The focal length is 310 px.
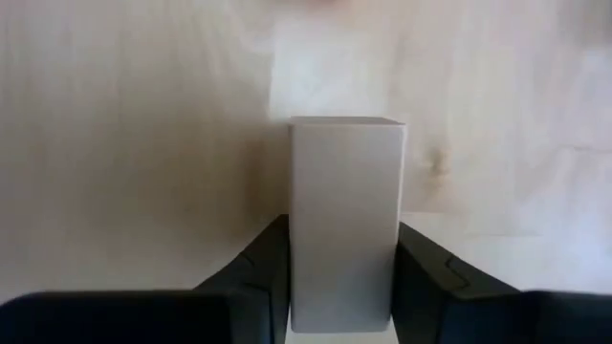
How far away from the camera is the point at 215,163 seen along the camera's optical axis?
10.7cm

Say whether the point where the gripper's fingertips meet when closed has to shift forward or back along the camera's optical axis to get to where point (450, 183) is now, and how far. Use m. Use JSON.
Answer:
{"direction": "forward", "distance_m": 0.025}

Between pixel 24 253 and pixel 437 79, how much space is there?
15.8 cm

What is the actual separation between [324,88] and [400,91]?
0.031 m

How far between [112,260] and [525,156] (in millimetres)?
175

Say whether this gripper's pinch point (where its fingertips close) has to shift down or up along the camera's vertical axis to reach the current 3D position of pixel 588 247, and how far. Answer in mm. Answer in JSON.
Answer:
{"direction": "down", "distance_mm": 20}

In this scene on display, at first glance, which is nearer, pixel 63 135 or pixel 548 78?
pixel 63 135

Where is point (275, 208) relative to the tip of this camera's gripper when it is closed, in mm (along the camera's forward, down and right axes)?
(6, -6, -22)

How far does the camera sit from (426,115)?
0.126m

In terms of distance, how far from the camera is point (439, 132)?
129mm

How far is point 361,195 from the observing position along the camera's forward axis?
0.080 metres

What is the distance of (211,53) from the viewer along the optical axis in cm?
10.2

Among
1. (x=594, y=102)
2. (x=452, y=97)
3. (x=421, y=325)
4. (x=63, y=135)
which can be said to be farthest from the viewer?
(x=594, y=102)

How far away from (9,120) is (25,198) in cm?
2.3

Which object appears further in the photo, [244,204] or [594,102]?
[594,102]

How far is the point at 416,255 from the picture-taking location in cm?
7.4

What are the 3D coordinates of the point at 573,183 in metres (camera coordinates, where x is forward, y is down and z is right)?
(0.154, 0.005, 0.133)

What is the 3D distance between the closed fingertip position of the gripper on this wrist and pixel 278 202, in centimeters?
2.3

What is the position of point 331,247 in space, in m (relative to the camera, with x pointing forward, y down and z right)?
(0.083, 0.020, 0.006)

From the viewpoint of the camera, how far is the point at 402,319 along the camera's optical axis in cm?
8.3

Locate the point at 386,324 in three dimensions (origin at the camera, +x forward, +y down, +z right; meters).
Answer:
(0.089, 0.044, 0.023)

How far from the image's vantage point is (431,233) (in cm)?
13.5

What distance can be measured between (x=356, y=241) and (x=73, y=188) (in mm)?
89

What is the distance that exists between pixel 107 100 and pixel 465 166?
138 mm

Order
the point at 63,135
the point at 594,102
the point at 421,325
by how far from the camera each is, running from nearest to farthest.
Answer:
1. the point at 421,325
2. the point at 63,135
3. the point at 594,102

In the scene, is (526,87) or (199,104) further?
(526,87)

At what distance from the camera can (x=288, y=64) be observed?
10.9cm
